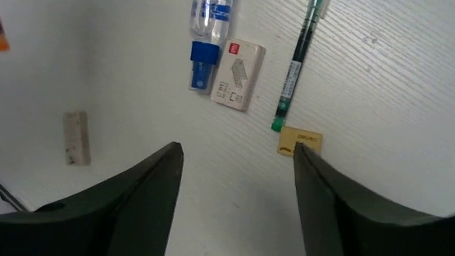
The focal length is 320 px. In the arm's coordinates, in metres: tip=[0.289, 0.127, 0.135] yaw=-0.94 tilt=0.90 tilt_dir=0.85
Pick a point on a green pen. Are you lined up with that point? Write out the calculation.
Green pen: at (302, 52)
Going straight down, the gripper lands at: (281, 133)
Offset right in the picture ≈ 0.016 m
Offset up in the picture ≈ 0.065 m
Picture right, in the arm's axes = (cos(yaw), sin(yaw)) = (cos(-0.94), sin(-0.94)) = (0.590, -0.808)
Picture up, in the arm's axes = (-sin(yaw), cos(yaw)) = (0.808, 0.590)
Move = offset right * picture right + offset up * picture up = 0.016 * (0.590, -0.808) + 0.065 * (0.808, 0.590) = (0.062, 0.025) m
New position = tip + move = (0.289, 0.127) + (0.062, 0.025) = (0.351, 0.152) m
Length of the move = sqrt(0.062^2 + 0.025^2) = 0.067 m
Lined up (within 0.02 m)? 0.067 >= 0.02, so no
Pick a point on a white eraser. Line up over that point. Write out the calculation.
White eraser: at (75, 139)
Going straight down, the gripper lands at: (281, 133)
Offset right in the picture ≈ -0.203 m
Offset up in the picture ≈ -0.012 m
Picture right, in the arm's axes = (cos(yaw), sin(yaw)) = (cos(-0.94), sin(-0.94)) = (0.590, -0.808)
Picture up, in the arm's axes = (-sin(yaw), cos(yaw)) = (0.808, 0.590)
Move = offset right * picture right + offset up * picture up = -0.203 * (0.590, -0.808) + (-0.012) * (0.808, 0.590) = (-0.129, 0.157) m
New position = tip + move = (0.289, 0.127) + (-0.129, 0.157) = (0.160, 0.284) m
Length of the move = sqrt((-0.129)^2 + 0.157^2) = 0.203 m
Lined up before the move (within 0.02 m)? 0.203 >= 0.02, so no
